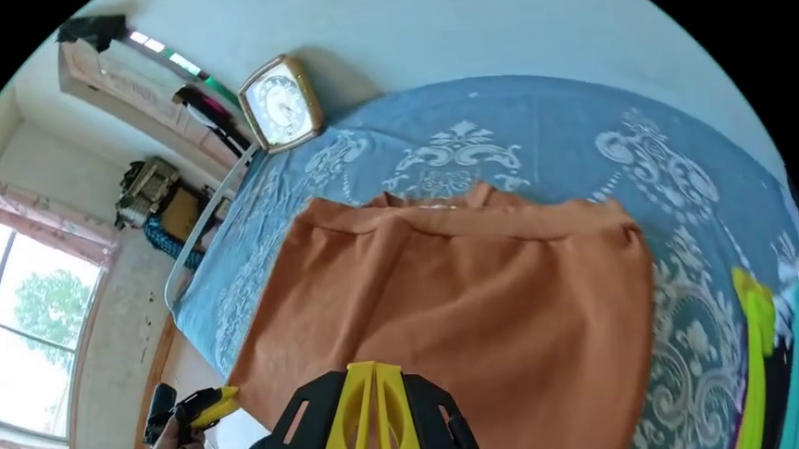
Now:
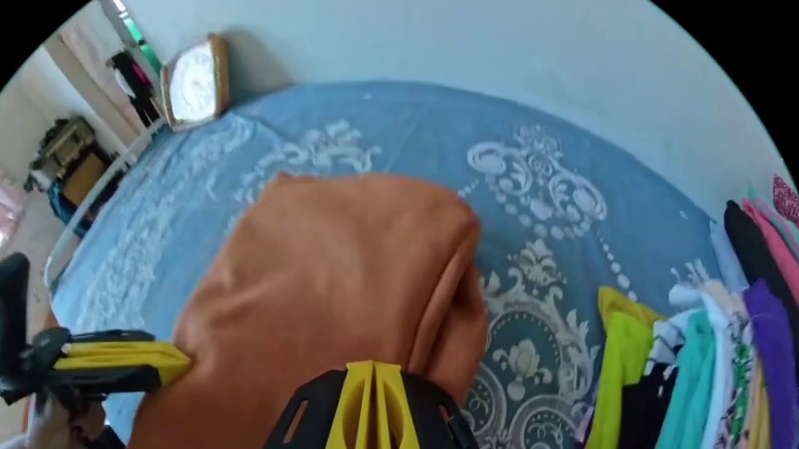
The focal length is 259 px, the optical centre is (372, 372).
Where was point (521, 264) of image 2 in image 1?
[677, 251]
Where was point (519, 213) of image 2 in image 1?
[660, 201]
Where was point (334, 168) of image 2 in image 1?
[483, 166]
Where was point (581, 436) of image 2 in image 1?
[739, 406]
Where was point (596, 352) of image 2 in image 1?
[740, 329]
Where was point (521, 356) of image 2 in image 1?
[695, 336]
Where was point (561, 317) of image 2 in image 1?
[714, 298]
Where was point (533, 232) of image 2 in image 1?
[676, 220]
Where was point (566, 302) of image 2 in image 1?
[714, 284]
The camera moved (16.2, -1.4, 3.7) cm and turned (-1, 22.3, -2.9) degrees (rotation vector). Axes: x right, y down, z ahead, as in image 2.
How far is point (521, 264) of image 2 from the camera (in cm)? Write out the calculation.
Same point in image 1: (677, 251)
Lens distortion: too large to triangulate
Depth by eye ~ 33.1 cm
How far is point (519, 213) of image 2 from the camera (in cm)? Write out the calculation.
Same point in image 1: (660, 201)
Lens distortion: too large to triangulate
Depth by eye ~ 35.4 cm
